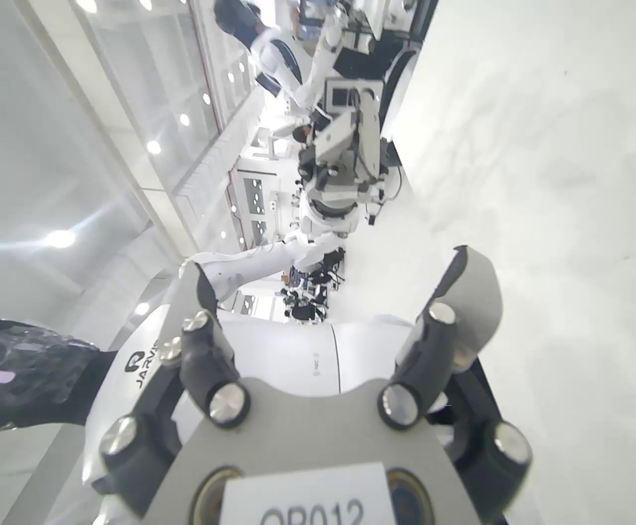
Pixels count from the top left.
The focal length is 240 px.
camera to point (416, 27) distance pls
Use metres.
1.77
From where this photo was taken, how far away is point (114, 114) (metres)?
3.09
Is point (435, 49) or point (402, 221) the nearer one?
point (435, 49)
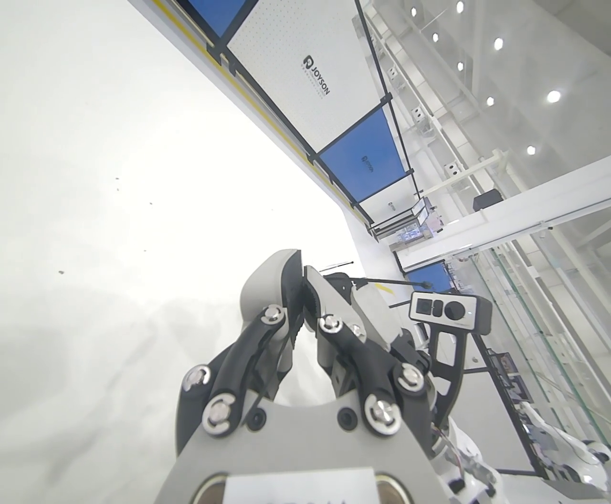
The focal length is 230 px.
camera to point (355, 64) distance pls
Use metres.
1.85
From where this photo was taken, how far away is point (60, 67) (metres)?
0.18
Is point (384, 259) or point (440, 89) the nearer one?
point (384, 259)
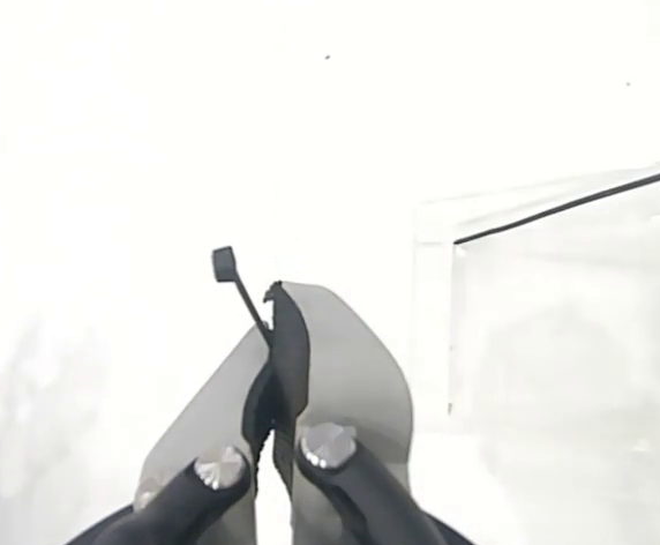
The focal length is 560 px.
camera to point (587, 337) distance pls
Use metres.
0.21
From where this photo was taken, how far away is point (610, 385) (metres)?
0.20
Is point (644, 225) or point (443, 19) the nearer one?
point (644, 225)
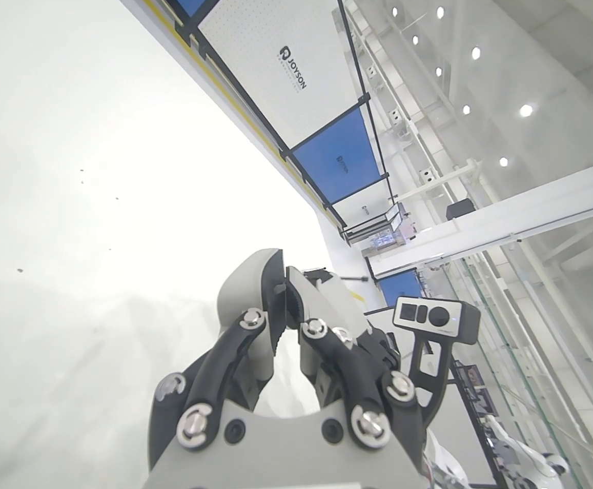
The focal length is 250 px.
camera to point (104, 97) distance pls
Use metres.
0.23
From where this photo was taken, how far away is point (136, 139) (metres)?
0.25
Is point (408, 84) or point (314, 41) the nearer one?
point (314, 41)
